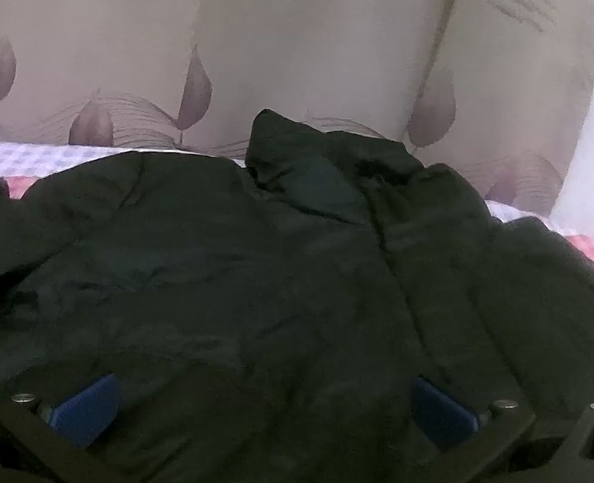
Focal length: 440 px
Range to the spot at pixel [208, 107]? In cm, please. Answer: 44.0 cm
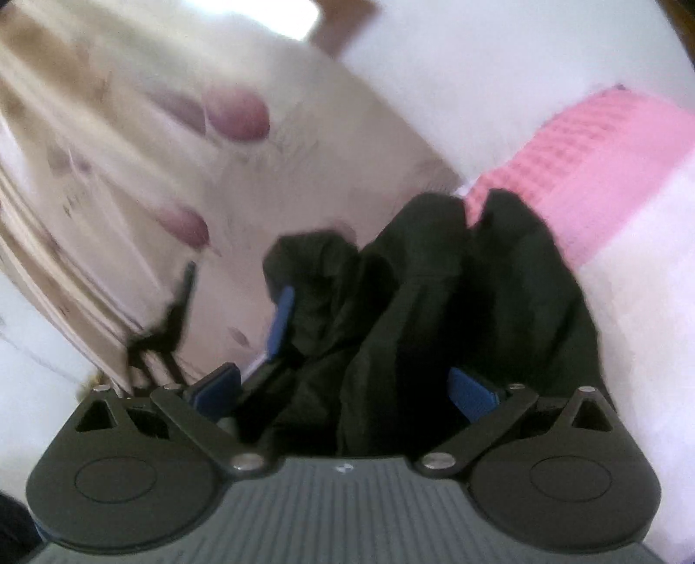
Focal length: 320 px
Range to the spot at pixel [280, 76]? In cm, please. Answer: 43.6 cm
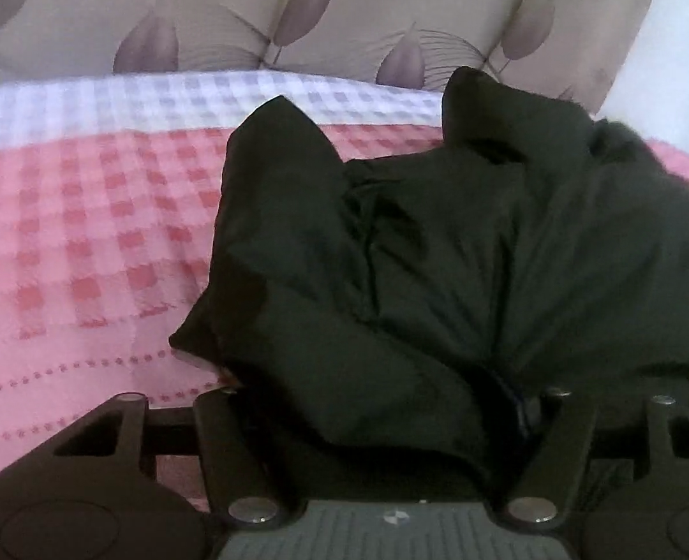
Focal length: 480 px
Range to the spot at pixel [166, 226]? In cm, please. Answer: 22.7 cm
